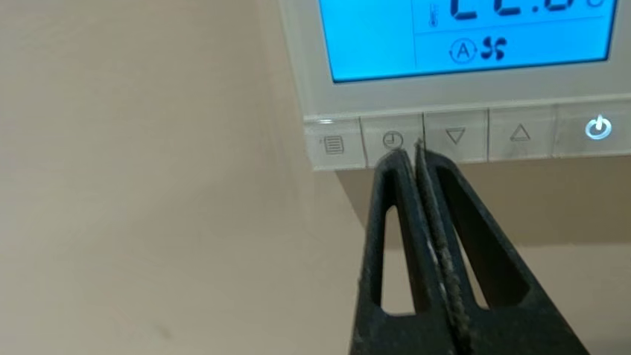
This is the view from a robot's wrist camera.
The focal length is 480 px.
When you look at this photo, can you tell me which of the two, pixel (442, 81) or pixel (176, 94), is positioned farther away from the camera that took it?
Pixel (176, 94)
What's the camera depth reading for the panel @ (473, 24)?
10.4 cm
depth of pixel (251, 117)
14.7 cm
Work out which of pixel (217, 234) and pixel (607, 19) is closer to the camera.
Pixel (607, 19)
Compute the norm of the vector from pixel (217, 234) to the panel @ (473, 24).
11.3 cm
